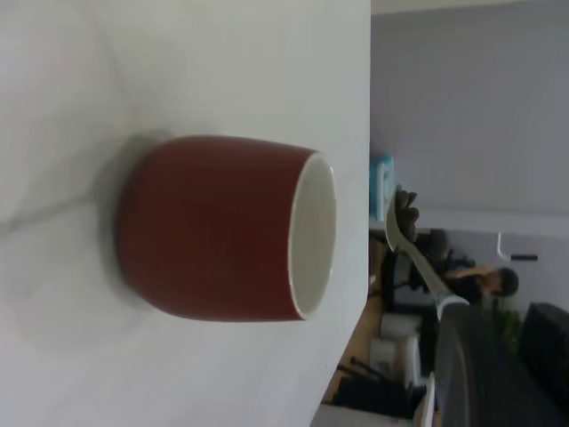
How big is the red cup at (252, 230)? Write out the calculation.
True size ≈ 10.3 cm
Endpoints: (116, 221), (335, 236)
Apparent size = √((335 − 116)² + (236 − 221)²) = 220 px
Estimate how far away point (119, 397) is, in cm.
26.6
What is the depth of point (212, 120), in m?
0.33
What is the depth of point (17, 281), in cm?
20.4
